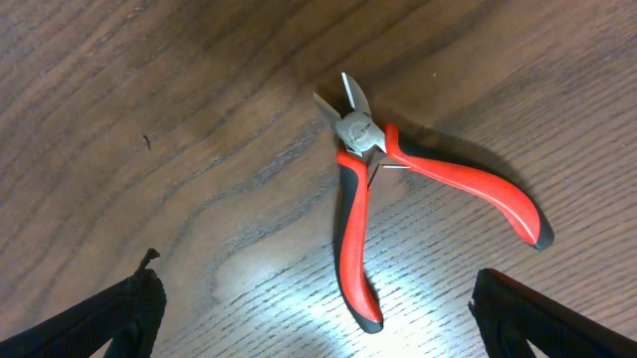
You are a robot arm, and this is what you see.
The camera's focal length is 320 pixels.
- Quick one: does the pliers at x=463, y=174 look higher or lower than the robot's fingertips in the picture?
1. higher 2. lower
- 1
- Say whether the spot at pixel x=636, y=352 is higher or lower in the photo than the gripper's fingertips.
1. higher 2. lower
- 2
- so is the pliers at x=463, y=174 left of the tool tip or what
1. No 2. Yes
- 1
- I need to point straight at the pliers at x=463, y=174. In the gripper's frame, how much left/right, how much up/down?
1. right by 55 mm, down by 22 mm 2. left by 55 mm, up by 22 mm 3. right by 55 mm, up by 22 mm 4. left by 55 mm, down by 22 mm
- 3
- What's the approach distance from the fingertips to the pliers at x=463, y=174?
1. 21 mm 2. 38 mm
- 2
